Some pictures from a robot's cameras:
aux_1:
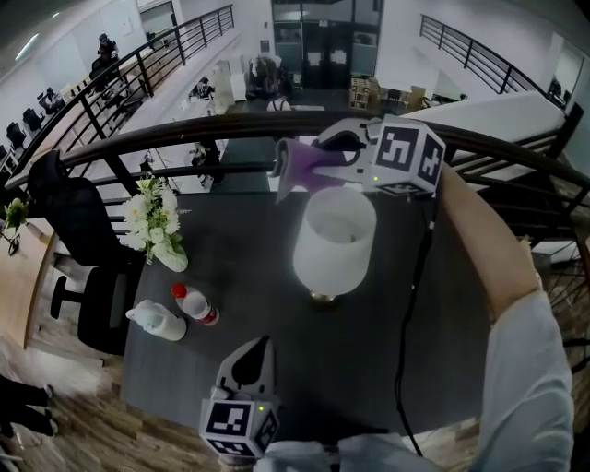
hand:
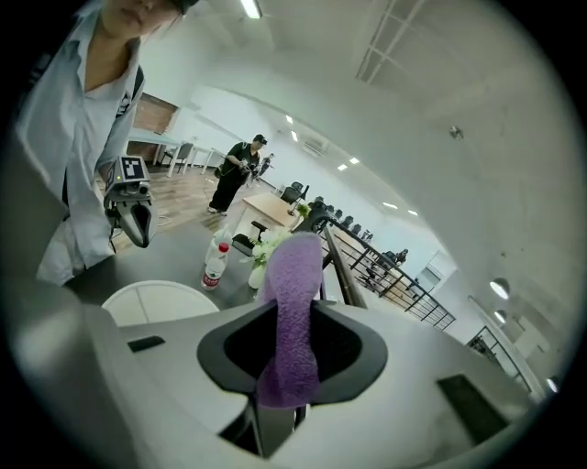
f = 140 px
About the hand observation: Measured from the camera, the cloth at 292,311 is 0.3 feet away.
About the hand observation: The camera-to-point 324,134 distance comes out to 6.6 feet.
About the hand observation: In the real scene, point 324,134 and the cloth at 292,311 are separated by 8.5 feet, point to point.
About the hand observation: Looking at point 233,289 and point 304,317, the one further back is point 233,289.
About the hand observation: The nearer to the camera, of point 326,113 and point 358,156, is point 326,113.
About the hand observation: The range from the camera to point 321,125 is 6.3 feet.
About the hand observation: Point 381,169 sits 7.0 feet from the camera.
